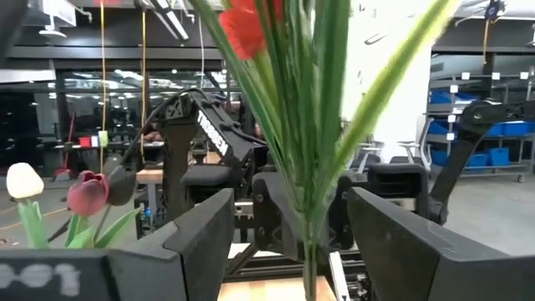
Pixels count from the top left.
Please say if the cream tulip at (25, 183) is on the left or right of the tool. left
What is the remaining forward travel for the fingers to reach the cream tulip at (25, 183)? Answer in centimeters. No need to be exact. 21
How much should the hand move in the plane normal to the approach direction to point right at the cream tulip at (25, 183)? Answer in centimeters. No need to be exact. left 33 / down 10
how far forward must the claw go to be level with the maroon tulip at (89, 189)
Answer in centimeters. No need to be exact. 15
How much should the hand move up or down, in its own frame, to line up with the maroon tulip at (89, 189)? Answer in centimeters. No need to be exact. down 7
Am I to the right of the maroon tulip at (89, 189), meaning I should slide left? Yes.
